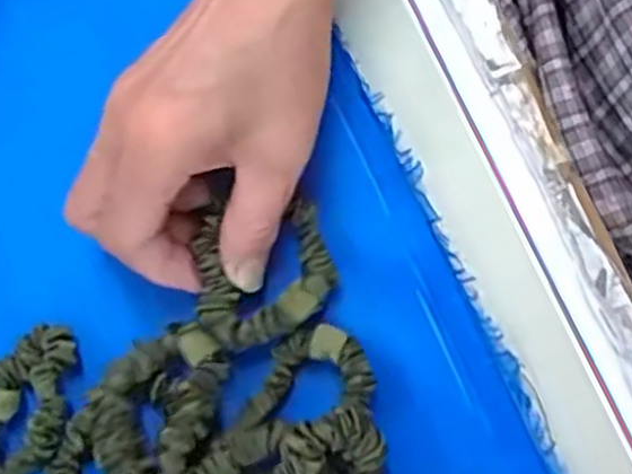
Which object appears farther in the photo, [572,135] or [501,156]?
[572,135]

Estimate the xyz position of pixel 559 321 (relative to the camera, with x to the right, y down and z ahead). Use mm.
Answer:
(98, 34, 325)

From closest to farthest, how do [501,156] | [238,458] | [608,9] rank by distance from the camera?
[238,458] → [501,156] → [608,9]

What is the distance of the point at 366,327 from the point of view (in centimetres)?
33.2

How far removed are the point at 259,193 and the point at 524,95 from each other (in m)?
0.130

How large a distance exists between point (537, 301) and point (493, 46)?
116mm

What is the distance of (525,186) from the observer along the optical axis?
34.1cm

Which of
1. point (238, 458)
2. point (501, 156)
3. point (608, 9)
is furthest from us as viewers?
point (608, 9)

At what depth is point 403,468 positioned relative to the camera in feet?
1.051

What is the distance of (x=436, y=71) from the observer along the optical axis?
13.91 inches

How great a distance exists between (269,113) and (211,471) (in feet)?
0.447

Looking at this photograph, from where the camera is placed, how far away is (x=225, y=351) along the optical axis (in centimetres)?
32.8

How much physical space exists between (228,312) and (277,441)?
55mm

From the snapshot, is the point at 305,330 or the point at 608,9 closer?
the point at 305,330

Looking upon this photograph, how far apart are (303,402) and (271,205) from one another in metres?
0.082

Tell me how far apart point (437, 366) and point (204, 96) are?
14.2 centimetres

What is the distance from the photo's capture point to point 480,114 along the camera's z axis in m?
0.349

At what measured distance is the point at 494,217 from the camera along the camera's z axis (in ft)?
1.104

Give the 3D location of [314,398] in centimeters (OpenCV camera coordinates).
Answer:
(-0.1, 6.6, 33.0)

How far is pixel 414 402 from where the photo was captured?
1.067ft

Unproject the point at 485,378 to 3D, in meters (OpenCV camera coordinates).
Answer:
(0.069, 0.057, 0.326)

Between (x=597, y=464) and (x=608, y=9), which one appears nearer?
(x=597, y=464)

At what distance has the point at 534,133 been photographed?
0.349 metres
